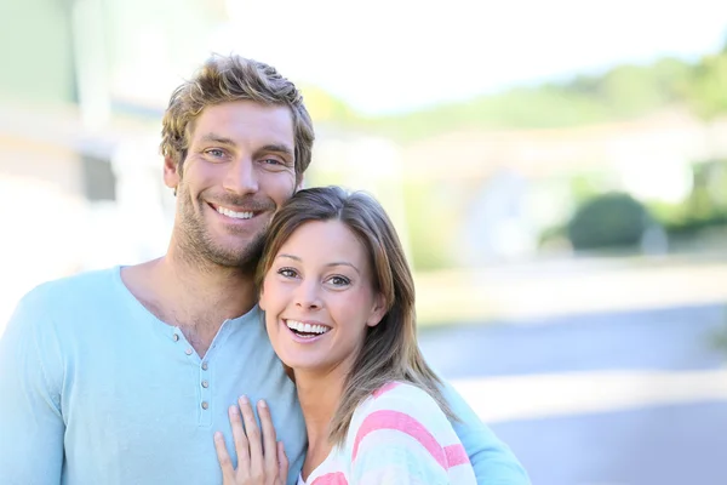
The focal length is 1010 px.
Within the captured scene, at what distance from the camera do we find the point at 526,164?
4219cm

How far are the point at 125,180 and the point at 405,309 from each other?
30.4 ft

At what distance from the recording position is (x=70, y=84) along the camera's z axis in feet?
34.8

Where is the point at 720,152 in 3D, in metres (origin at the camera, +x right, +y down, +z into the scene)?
(14.08, -3.56, 39.81)

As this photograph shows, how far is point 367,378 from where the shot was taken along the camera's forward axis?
272 centimetres

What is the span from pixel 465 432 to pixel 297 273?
66 cm

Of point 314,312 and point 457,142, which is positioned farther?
point 457,142

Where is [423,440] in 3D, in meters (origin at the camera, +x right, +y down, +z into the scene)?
(0.14, 0.46, 2.35)

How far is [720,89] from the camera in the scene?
32.8m

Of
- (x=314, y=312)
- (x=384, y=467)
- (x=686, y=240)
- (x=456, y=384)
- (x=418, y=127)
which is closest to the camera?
(x=384, y=467)

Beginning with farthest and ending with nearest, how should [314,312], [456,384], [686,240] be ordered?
[686,240] → [456,384] → [314,312]

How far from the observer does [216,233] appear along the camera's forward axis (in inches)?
116

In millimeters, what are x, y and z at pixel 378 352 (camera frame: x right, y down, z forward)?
(43, 311, 2859)

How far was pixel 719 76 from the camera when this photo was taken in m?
31.6

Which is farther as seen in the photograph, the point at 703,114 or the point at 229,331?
the point at 703,114

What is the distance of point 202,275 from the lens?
2975 millimetres

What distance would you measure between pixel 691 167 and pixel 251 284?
134 feet

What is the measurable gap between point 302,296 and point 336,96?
40927mm

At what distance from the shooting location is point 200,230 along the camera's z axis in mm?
2951

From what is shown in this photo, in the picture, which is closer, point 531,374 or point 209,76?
point 209,76

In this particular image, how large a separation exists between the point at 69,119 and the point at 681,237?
30.6 m

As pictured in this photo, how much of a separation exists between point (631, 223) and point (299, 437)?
35.9 meters

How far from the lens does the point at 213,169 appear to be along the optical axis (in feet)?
9.66
